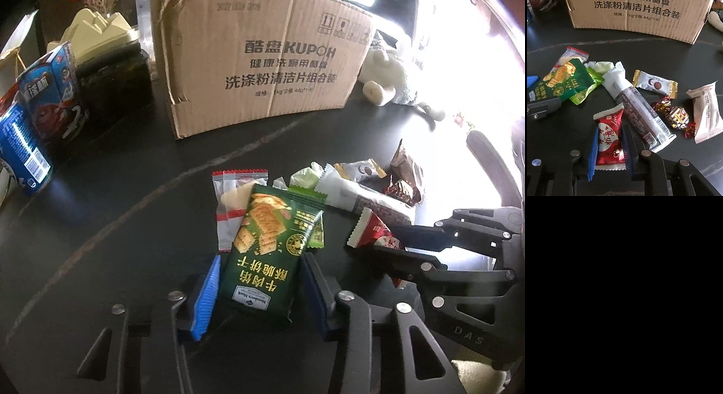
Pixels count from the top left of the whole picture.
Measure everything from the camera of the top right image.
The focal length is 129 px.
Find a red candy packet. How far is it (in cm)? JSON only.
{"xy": [609, 138], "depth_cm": 11.0}
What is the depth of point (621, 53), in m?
0.185
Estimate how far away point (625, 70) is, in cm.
16.9
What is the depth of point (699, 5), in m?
0.117
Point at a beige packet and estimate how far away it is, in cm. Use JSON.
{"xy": [706, 111], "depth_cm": 11.5}
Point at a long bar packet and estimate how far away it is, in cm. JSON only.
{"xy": [639, 108], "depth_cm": 12.6}
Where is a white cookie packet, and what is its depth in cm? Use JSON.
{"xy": [656, 83], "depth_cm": 14.6}
